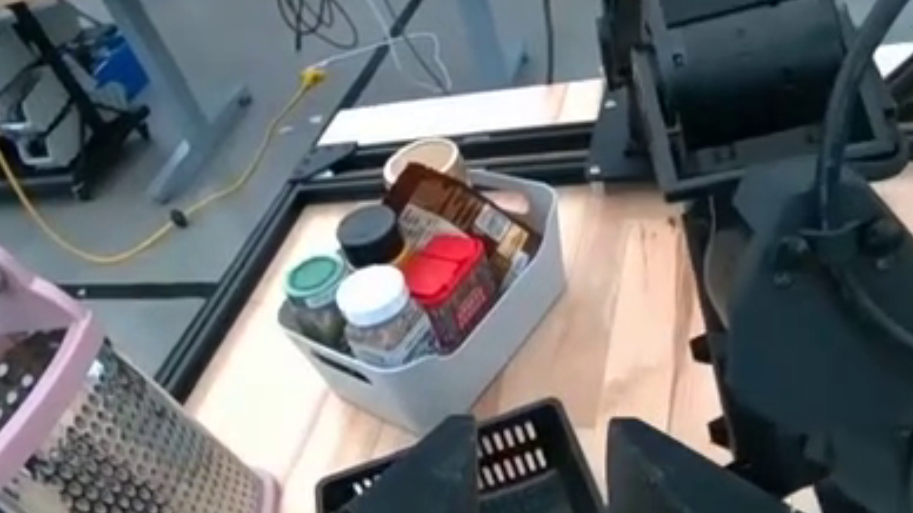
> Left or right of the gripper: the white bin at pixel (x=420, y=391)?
left
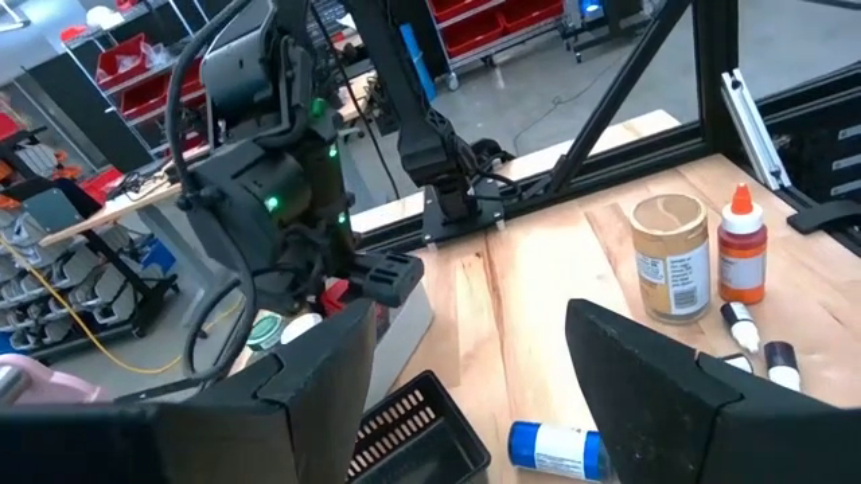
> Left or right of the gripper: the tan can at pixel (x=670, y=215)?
right
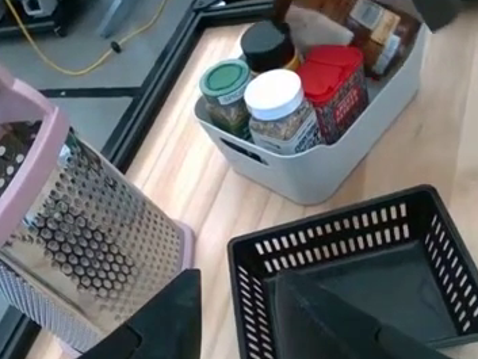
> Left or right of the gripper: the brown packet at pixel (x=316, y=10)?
right
